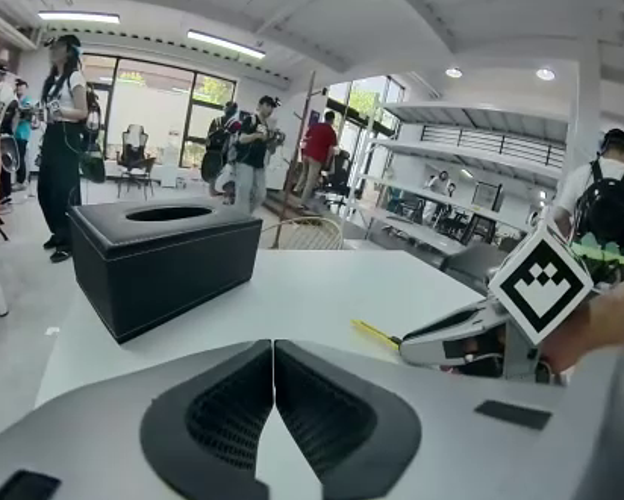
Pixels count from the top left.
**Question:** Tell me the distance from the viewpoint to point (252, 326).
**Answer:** 26.0 centimetres

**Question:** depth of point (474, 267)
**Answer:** 162.2 centimetres

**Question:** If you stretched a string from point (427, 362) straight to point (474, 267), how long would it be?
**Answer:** 179.3 centimetres

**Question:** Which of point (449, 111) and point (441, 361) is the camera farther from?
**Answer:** Point (449, 111)

